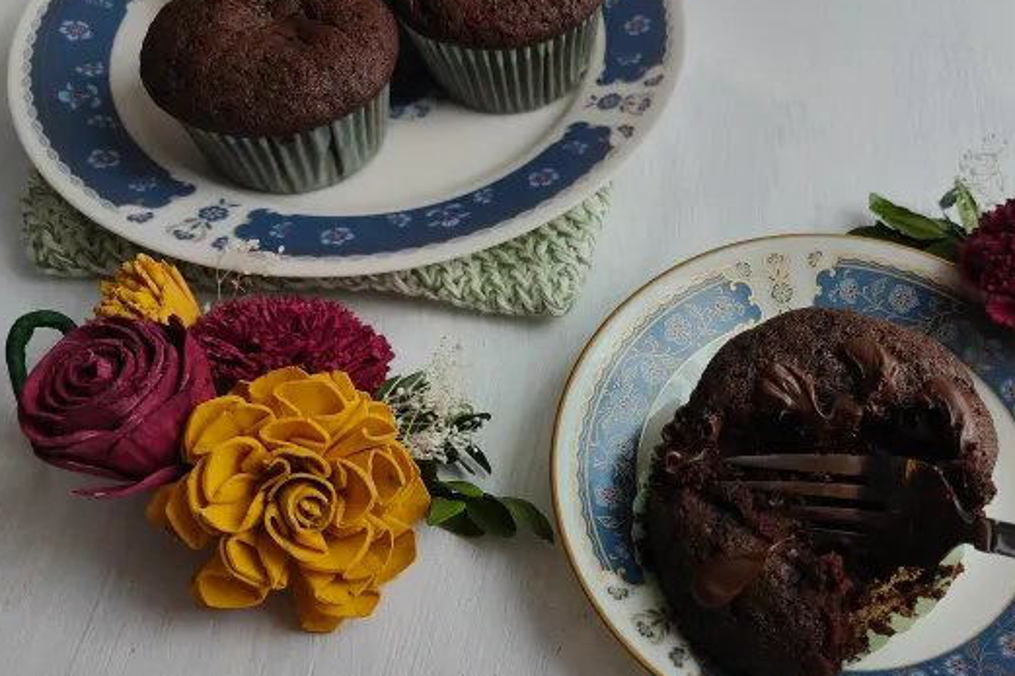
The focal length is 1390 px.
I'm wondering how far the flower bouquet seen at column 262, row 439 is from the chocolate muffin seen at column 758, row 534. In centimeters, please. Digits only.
12.9
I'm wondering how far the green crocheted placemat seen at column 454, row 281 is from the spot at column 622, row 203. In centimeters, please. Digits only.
7.1
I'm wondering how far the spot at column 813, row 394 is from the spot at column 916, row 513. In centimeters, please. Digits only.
4.2
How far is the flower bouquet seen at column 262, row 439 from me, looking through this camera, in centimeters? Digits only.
35.5
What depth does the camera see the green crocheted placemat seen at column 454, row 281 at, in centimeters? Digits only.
43.0
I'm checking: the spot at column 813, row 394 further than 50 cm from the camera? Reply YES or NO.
NO
